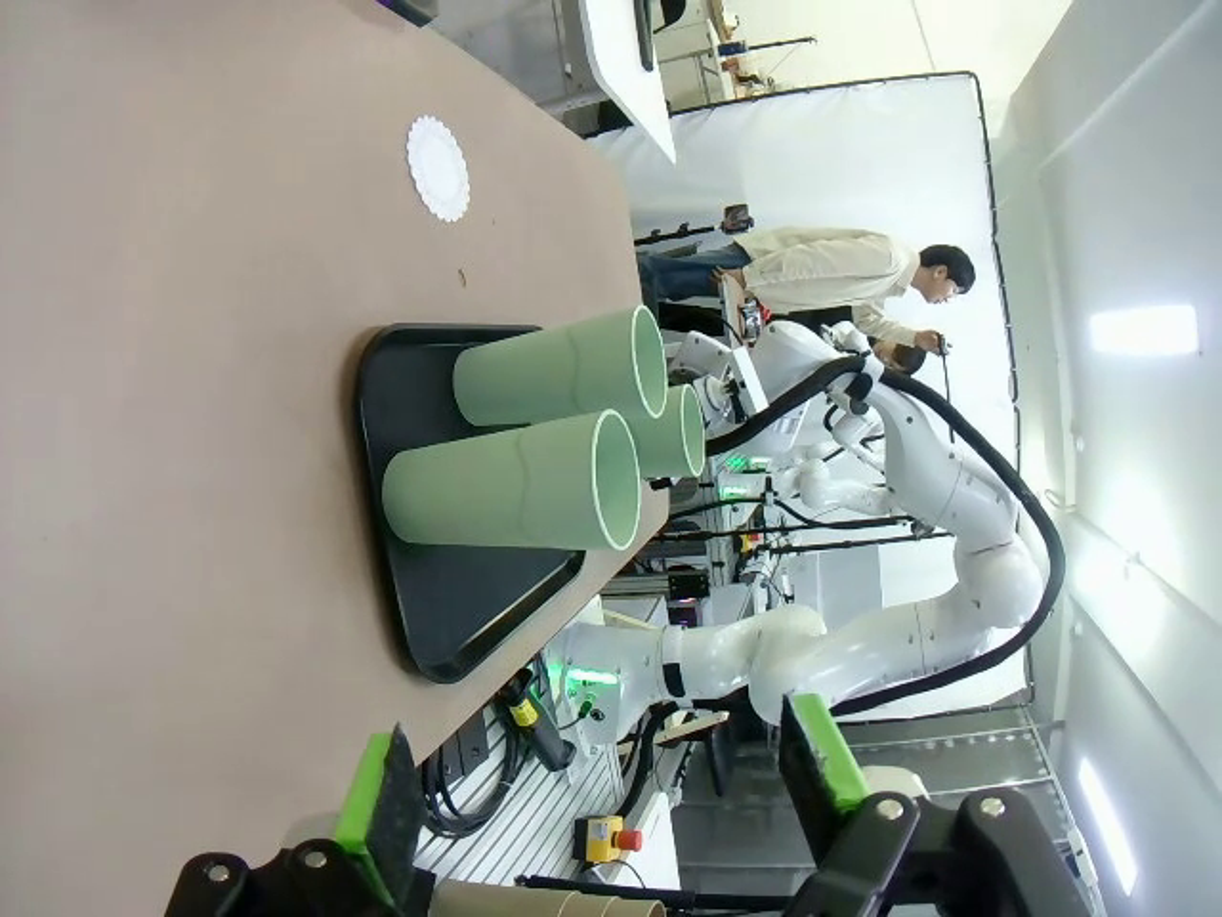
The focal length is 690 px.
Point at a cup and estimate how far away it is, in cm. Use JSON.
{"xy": [596, 363], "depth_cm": 47.9}
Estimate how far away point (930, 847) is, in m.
0.087
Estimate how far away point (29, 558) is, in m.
0.207
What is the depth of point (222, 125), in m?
0.311
